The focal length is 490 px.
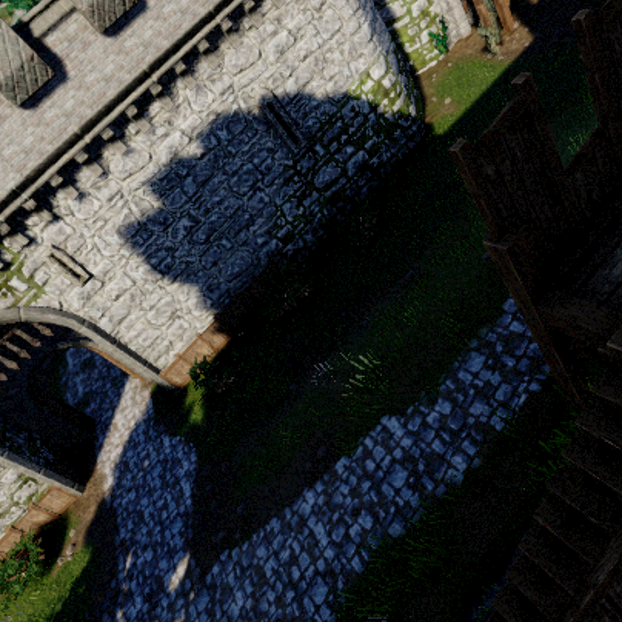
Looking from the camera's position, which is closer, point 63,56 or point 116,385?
point 63,56

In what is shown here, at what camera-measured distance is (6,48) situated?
42.9 ft

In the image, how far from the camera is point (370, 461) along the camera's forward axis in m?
10.7

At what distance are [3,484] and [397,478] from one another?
1458 centimetres

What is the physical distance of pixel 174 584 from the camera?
13.3 meters

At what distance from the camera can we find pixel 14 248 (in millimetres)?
15446

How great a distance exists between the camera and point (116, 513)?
16.8 m

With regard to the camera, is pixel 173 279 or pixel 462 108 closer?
pixel 173 279

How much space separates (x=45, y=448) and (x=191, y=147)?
12.7 m

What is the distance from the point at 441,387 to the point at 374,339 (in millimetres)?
3424

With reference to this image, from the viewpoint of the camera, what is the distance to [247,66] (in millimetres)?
16656

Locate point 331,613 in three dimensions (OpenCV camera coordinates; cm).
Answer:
(44, 590, 950)

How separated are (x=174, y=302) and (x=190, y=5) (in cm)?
935

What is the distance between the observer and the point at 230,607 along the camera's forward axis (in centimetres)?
1153

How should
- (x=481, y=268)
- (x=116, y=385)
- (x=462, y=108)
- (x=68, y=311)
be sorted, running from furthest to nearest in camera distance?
(x=116, y=385) > (x=462, y=108) > (x=68, y=311) > (x=481, y=268)

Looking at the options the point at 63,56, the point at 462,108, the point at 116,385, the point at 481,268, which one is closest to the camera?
the point at 481,268

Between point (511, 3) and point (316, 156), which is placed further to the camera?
point (511, 3)

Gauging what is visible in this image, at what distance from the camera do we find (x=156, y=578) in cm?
1385

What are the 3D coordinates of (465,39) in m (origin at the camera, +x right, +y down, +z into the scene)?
(7.74, -13.45, 24.04)

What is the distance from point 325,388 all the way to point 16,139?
10820 millimetres

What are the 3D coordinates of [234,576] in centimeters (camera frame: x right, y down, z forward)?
(-179, 641, 1198)

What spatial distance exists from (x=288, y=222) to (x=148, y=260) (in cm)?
530

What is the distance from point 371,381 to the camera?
39.5ft
